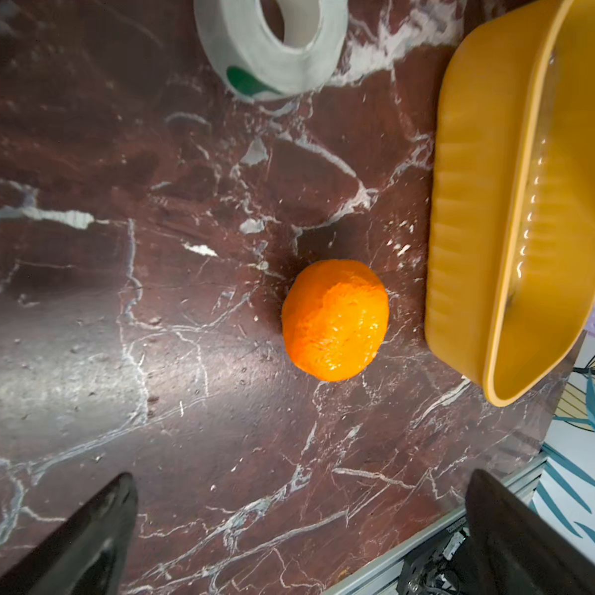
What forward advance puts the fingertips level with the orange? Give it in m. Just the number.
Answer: 0.078
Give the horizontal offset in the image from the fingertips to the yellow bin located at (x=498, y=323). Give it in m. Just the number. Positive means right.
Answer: 0.119
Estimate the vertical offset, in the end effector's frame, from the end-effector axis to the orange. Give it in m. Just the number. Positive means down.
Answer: -0.014
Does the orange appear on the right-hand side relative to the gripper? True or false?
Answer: True
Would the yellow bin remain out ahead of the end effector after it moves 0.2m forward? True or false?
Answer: False
